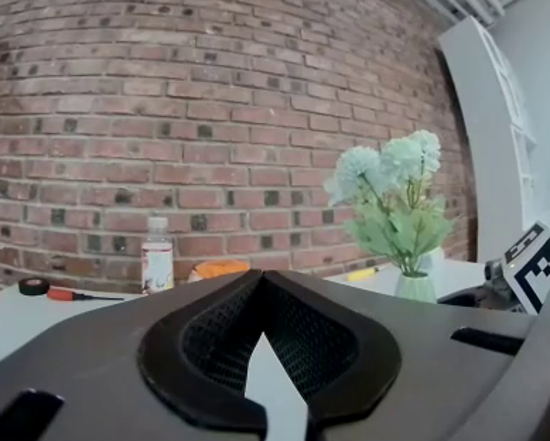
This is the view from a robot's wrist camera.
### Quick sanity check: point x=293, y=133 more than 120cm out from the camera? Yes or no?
no

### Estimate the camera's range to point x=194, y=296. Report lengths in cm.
Around 8.8cm.

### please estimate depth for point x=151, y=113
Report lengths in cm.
Looks like 43.6cm.

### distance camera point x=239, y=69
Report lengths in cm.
The depth is 50.4cm.

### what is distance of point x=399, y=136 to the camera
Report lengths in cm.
74.5cm from the camera.

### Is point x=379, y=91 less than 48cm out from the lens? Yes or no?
no

